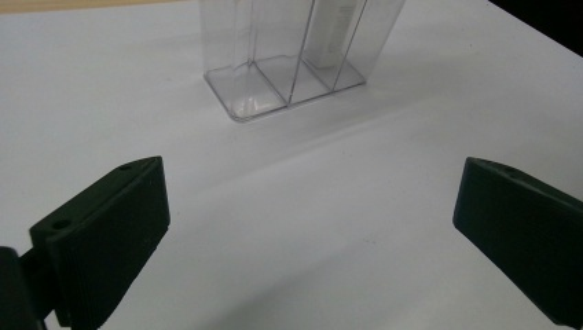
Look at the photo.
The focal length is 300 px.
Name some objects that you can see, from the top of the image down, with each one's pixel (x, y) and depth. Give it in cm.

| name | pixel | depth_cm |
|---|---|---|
| white object | [327, 37] | 18.6 |
| clear plastic container | [261, 57] | 17.1 |

